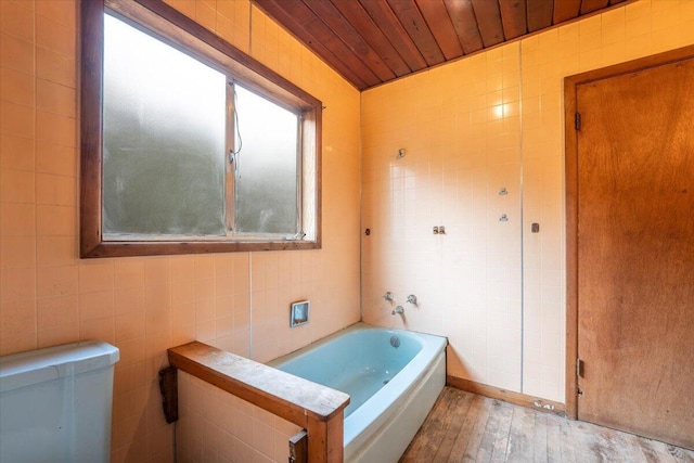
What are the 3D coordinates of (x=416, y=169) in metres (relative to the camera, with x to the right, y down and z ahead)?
(0.56, -0.50, 2.31)

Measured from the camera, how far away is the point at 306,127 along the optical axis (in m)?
2.13

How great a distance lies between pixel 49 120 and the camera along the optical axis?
0.97 metres

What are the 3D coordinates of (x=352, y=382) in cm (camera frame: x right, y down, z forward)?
(5, 114, 218)

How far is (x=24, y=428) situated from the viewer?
801mm

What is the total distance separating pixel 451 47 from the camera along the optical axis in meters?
2.03

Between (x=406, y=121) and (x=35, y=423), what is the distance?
2531 mm

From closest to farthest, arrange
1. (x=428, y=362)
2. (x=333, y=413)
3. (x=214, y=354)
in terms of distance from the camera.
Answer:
(x=333, y=413) < (x=214, y=354) < (x=428, y=362)

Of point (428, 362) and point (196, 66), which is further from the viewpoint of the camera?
point (428, 362)

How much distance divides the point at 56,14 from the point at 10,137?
46 centimetres

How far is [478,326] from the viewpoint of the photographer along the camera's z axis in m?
2.07

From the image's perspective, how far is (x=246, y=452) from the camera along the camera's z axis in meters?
1.05

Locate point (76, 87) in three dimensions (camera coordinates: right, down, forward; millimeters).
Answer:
(-970, -517, 1031)

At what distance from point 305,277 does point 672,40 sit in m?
2.50

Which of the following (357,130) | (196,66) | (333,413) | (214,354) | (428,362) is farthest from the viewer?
(357,130)

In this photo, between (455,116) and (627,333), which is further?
(455,116)

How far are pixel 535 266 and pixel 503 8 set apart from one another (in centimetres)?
157

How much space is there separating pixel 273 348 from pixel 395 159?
1705 millimetres

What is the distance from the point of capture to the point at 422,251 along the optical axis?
229 cm

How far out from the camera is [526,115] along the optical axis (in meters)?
1.92

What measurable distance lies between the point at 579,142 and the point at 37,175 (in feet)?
8.51

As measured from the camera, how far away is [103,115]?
3.84 ft
